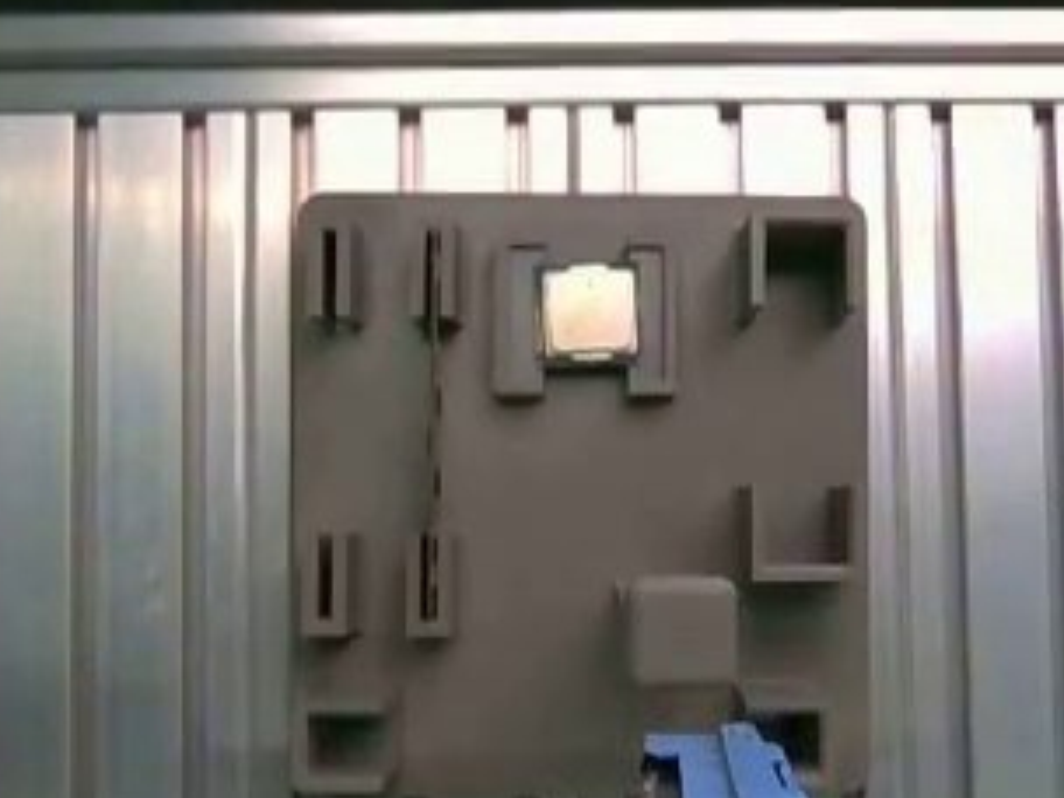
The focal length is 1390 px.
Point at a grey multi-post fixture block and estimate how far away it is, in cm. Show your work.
Location: (582, 411)
Opposite edges: (582, 197), (582, 792)
Apparent size = 792 - 197 = 595 px
Real size: about 21.4 cm
Depth = focal length * real size / apparent size = 1390 * 21.4 / 595 = 50.0 cm
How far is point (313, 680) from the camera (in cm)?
49.0
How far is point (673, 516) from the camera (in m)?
0.500
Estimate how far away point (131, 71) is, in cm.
51.1
